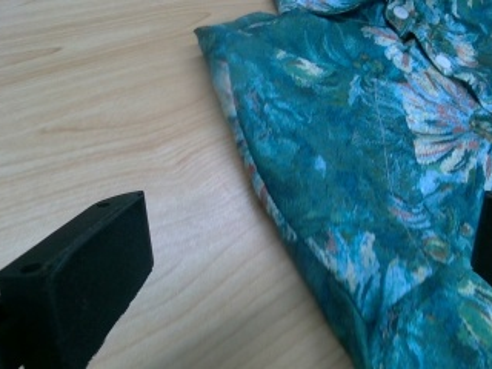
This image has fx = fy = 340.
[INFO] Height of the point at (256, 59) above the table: 0.9 inches
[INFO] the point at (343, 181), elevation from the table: 0.7 inches
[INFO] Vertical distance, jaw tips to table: 2.1 inches
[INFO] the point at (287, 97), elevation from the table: 0.7 inches
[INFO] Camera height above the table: 6.0 inches
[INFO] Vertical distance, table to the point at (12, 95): 0.0 inches
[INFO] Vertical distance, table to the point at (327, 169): 0.7 inches
